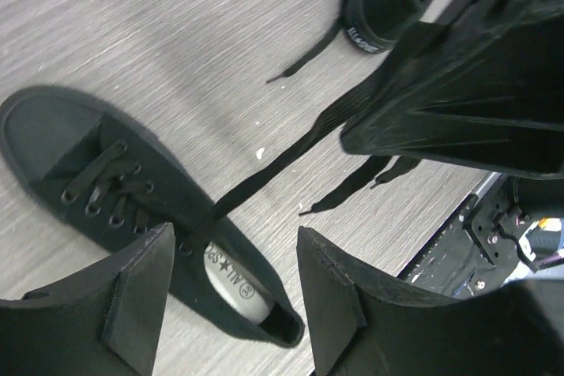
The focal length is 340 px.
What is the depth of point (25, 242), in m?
0.243
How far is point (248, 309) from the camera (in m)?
0.256
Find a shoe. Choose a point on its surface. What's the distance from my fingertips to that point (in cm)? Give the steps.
Where the fingertips would meet: at (232, 232), depth ≈ 14.9 cm
Shoe: at (94, 167), depth ≈ 21.8 cm
Forward = object depth - fingertip depth = 21.8 - 14.9 = 6.9 cm
Right of the fingertips ≈ -9.0 cm
Down from the fingertips ≈ -3.3 cm
Straight-line distance = sqrt(forward^2 + right^2 + down^2) = sqrt(6.9^2 + (-9.0)^2 + (-3.3)^2) = 11.8 cm
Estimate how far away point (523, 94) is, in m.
0.111
